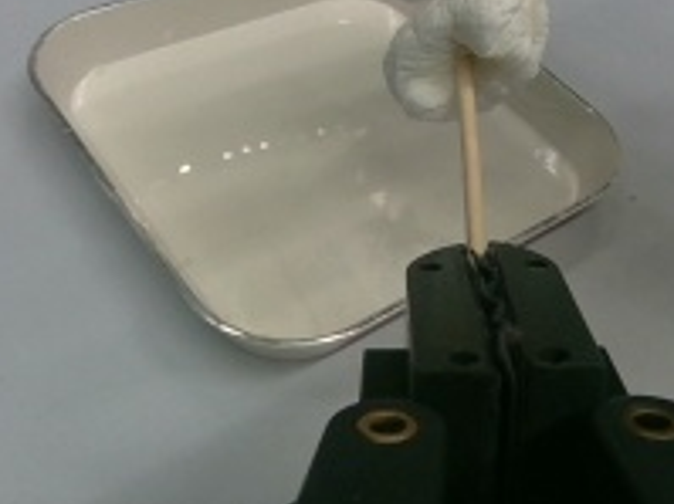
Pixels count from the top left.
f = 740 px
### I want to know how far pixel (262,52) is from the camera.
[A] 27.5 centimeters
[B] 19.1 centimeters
A

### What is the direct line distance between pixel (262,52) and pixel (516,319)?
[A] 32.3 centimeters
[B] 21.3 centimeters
B

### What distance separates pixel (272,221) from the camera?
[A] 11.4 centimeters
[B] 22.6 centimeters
B

